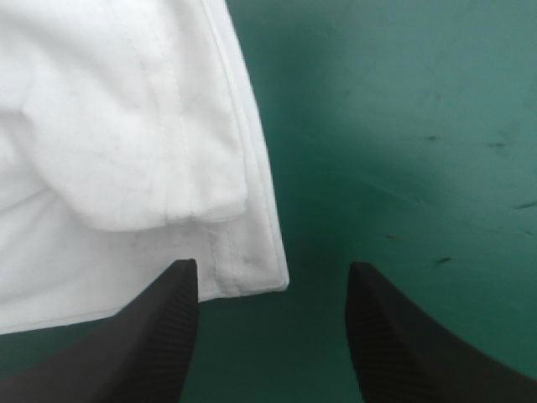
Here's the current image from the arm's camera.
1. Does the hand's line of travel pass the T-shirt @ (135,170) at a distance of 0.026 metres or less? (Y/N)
N
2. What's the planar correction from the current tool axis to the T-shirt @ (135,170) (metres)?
Go 0.040 metres left and 0.034 metres up.
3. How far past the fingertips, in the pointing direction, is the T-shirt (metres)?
0.012 metres from the fingertips.
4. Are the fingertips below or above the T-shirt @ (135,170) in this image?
The fingertips appear below the T-shirt @ (135,170) in the image.
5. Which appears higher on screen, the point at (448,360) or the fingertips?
In the photo, the fingertips appear higher than the point at (448,360).
